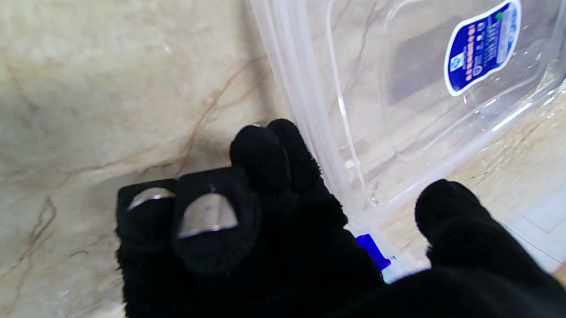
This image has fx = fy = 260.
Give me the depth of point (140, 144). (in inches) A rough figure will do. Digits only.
4

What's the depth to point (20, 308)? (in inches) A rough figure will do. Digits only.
5

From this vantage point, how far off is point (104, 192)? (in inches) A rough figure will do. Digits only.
4

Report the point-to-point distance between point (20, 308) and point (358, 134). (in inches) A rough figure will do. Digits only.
8

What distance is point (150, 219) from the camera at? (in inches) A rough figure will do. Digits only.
3

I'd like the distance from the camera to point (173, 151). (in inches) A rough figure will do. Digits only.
4

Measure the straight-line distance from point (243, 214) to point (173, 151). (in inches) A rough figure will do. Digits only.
2

